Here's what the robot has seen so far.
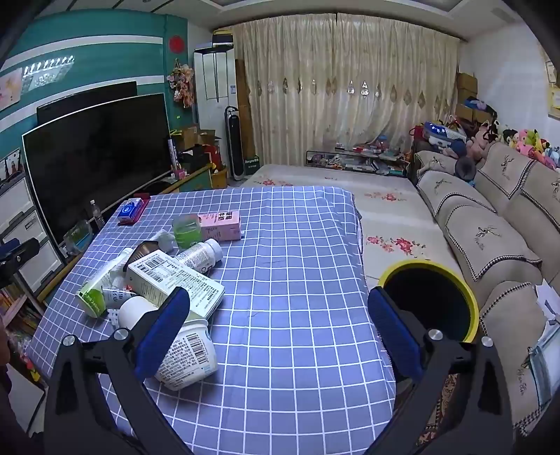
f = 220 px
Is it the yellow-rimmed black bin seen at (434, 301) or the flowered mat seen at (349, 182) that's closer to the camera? The yellow-rimmed black bin
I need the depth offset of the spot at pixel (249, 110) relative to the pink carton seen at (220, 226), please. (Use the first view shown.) 2.23 m
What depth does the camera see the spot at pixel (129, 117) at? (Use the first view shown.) 1.33 m
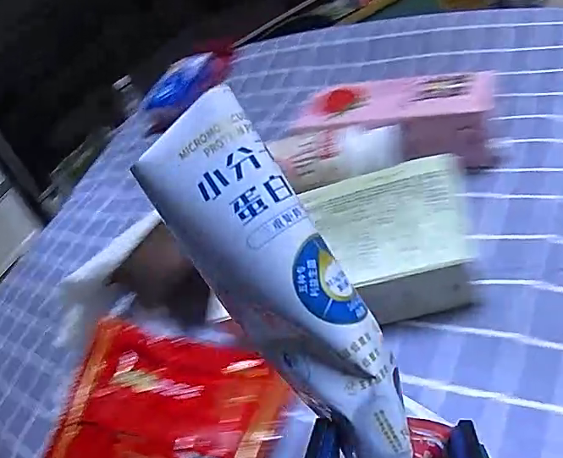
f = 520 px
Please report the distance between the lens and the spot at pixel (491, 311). 0.20 m
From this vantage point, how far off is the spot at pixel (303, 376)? 0.10 m
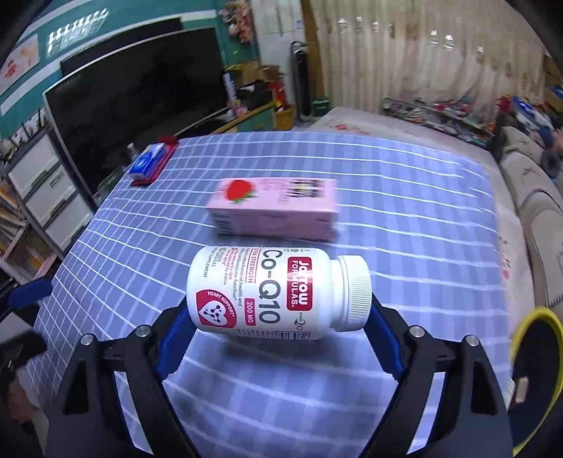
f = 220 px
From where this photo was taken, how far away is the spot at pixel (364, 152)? 0.26 m
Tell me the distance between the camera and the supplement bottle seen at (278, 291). 0.09 m
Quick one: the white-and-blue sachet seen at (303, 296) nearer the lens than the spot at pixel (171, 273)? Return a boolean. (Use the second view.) True
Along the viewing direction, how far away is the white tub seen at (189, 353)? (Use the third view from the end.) 0.15 m
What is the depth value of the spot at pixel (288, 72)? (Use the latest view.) 1.85 m
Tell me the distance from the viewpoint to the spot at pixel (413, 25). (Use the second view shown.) 0.42 m
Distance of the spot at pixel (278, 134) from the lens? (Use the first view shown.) 2.73 m
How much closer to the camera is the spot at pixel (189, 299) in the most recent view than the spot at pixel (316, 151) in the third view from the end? 2.51 m
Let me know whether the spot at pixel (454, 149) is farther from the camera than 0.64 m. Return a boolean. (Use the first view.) True
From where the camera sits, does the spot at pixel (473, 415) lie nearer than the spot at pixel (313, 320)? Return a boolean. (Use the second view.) False
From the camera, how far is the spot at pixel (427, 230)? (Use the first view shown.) 1.27 m
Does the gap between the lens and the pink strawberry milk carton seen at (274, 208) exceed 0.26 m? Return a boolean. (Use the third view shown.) False
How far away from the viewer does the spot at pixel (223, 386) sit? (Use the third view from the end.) 0.18 m
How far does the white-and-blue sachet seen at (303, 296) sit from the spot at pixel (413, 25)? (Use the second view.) 0.39 m
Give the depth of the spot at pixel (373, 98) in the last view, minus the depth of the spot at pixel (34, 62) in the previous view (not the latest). 0.61 m
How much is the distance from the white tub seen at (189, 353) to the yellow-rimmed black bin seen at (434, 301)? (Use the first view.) 0.49 m
